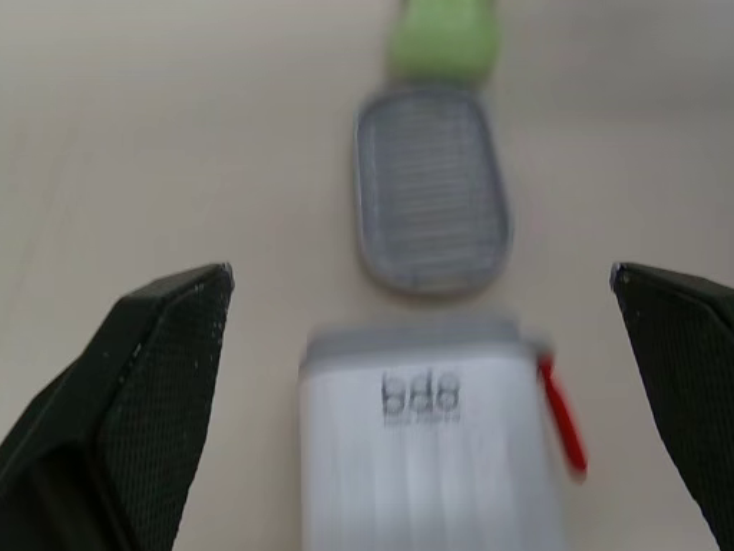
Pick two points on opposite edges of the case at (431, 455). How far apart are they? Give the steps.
True size ≈ 5.5 cm
Edge pixels: (300, 459), (551, 452)
Apparent size = √((551 - 300)² + (459 - 452)²) = 251 px
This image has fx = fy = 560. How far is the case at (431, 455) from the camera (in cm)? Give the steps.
Depth = focal length · true size / apparent size = 560 · 5.5 / 251 = 12.3 cm
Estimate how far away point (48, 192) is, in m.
0.222
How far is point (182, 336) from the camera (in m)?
0.078
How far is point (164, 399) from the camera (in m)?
0.071
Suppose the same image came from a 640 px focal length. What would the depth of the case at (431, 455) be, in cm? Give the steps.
Depth = focal length · true size / apparent size = 640 · 5.5 / 251 = 14.0 cm
